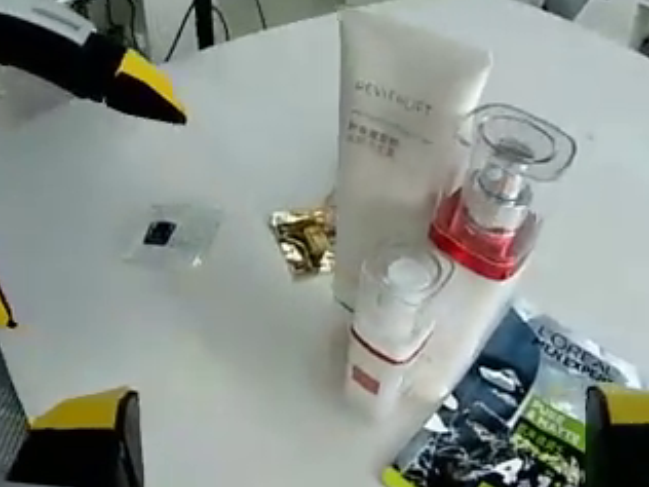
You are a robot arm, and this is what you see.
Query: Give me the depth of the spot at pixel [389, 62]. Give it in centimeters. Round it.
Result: 14cm.
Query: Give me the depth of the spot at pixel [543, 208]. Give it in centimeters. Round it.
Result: 35cm.
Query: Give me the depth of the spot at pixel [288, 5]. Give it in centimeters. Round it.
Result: 285cm.
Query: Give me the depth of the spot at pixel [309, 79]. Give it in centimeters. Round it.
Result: 50cm.
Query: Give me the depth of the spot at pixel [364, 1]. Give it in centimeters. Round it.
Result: 271cm.
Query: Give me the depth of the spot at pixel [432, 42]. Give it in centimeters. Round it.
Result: 13cm.
